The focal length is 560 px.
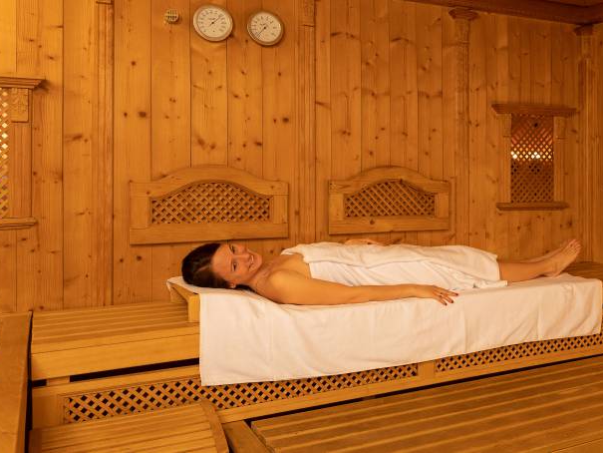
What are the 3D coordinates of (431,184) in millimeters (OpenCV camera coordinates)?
(902, -295, 3869)

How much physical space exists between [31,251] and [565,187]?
387 centimetres

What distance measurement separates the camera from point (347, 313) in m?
2.40

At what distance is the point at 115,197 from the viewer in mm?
3038

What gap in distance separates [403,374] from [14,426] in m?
1.70

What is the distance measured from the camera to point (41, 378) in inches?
78.7

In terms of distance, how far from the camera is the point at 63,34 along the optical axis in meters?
2.92

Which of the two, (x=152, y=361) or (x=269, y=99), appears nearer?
(x=152, y=361)

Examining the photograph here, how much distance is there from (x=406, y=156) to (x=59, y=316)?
7.90ft

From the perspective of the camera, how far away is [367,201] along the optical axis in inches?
146

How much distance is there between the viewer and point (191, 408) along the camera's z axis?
210 centimetres

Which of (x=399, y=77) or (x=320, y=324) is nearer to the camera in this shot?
(x=320, y=324)

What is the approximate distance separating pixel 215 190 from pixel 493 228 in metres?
2.13

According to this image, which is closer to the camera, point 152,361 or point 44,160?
point 152,361

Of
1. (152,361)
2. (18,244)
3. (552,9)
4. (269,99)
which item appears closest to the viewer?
(152,361)

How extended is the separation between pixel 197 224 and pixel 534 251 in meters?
2.66

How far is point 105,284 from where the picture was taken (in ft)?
9.94

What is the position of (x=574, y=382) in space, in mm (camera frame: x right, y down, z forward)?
(1296, 740, 2634)

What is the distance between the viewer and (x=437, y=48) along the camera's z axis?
394 cm

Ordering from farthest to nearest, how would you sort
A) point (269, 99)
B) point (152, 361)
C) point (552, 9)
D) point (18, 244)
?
point (552, 9) > point (269, 99) > point (18, 244) > point (152, 361)

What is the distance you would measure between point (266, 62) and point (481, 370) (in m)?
2.14

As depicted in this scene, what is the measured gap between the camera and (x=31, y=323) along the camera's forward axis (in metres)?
2.56

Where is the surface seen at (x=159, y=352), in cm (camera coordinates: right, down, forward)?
(-55, 49, 218)
